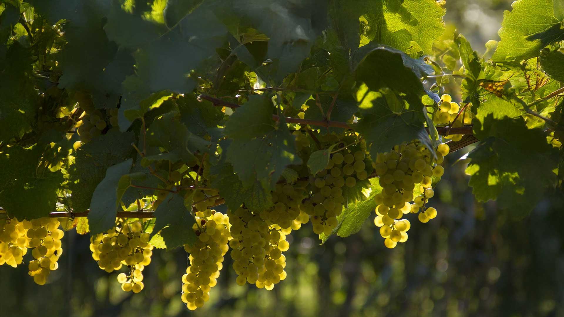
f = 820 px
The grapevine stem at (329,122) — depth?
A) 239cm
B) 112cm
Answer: B
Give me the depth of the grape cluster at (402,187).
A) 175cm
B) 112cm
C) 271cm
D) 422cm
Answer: B
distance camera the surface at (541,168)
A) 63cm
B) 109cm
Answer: B
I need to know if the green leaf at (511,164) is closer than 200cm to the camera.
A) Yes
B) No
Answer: A
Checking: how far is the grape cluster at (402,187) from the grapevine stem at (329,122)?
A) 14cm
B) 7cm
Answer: A
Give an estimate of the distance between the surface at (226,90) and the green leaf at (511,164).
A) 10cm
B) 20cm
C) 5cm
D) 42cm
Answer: D
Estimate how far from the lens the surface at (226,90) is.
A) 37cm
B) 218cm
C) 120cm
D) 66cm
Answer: C
